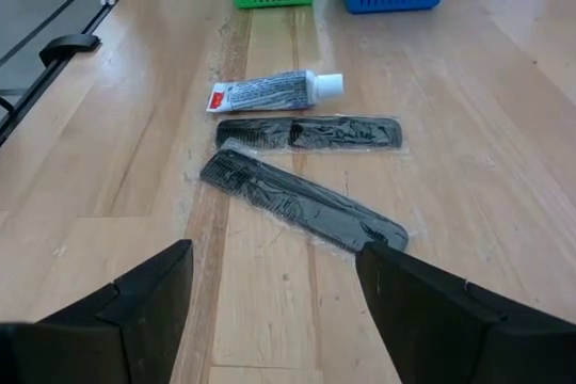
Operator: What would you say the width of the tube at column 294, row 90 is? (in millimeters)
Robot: 24 millimeters
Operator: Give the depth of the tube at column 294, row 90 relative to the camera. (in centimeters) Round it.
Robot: 25 centimeters
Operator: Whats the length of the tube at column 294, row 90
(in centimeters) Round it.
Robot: 10 centimeters
